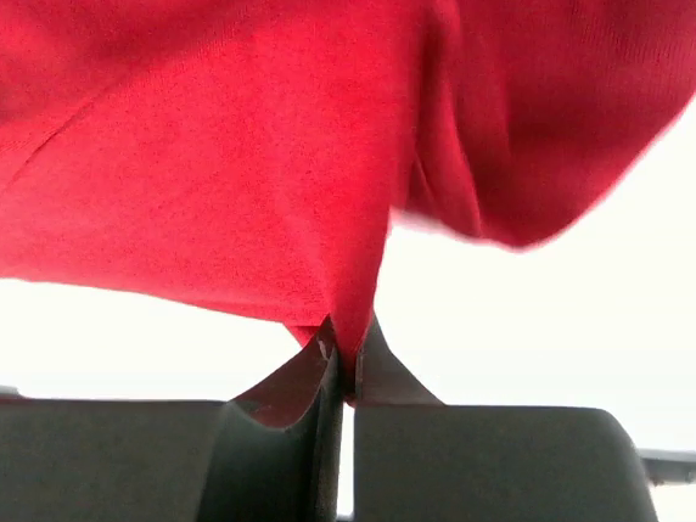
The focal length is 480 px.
6.4 centimetres — is the surface at (480,40) closer than that to the camera? (Y/N)
N
please estimate depth for the surface at (532,254)
Report lengths in cm. No need to be exact.
19
Measure the straight-line distance from the surface at (532,254) to the surface at (38,379). Report lengths in cm. No need to be exact.
47
how much behind the surface at (599,481) is the surface at (38,379)
Report lengths in cm. No need to be exact.
43
Is the surface at (292,206) in excess of 35 centimetres from the lens? (Y/N)
N
